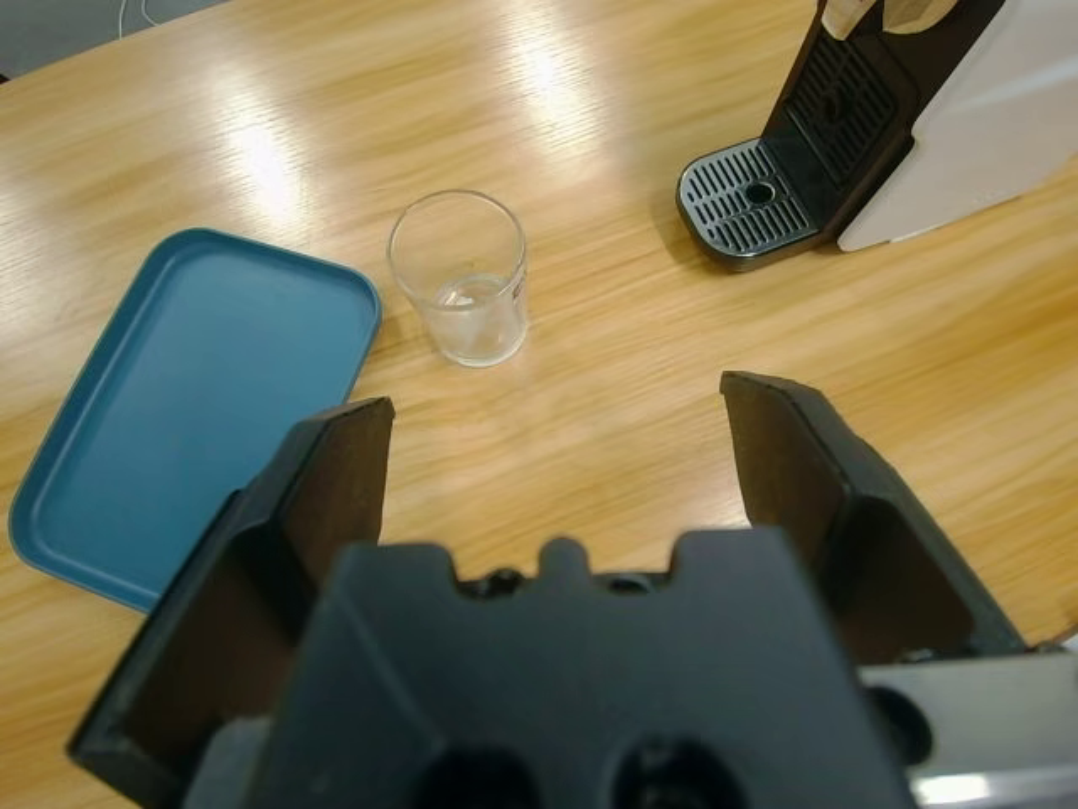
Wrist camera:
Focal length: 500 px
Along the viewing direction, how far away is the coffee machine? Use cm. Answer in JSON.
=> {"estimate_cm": 24.6}
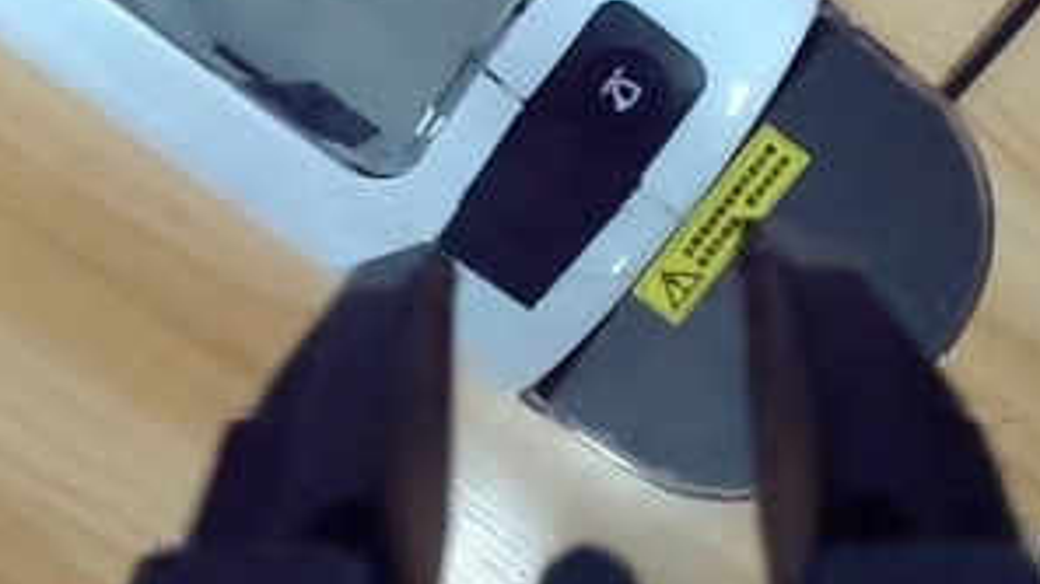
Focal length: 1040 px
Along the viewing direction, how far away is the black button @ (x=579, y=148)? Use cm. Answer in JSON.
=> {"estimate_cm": 16.1}
